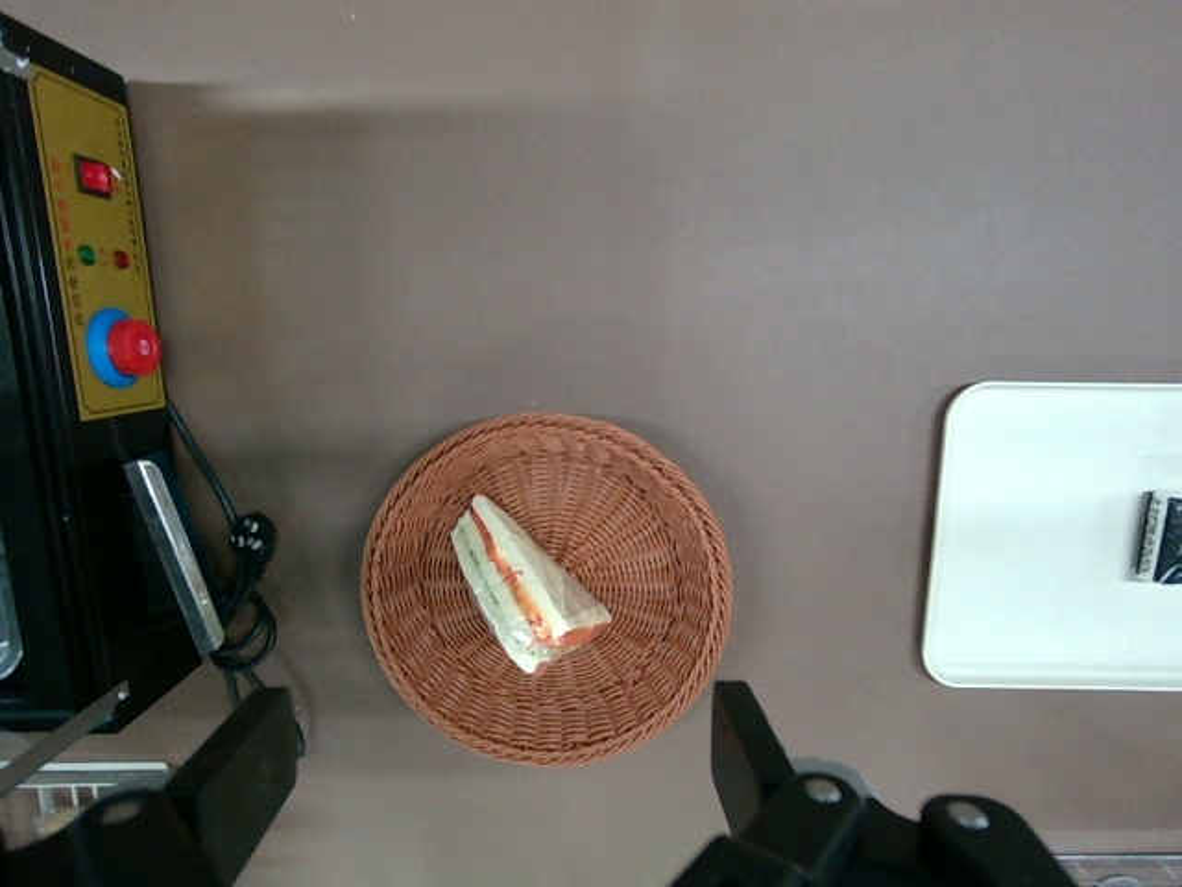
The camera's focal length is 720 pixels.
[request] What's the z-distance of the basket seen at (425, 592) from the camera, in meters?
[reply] 0.609
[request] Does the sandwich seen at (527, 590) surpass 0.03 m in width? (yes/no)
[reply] yes
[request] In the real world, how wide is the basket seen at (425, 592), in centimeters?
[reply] 29.1
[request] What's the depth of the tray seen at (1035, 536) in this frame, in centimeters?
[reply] 60.2
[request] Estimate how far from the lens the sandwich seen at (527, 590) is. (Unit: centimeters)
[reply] 51.4
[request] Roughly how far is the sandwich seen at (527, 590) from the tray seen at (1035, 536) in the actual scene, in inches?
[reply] 16.9
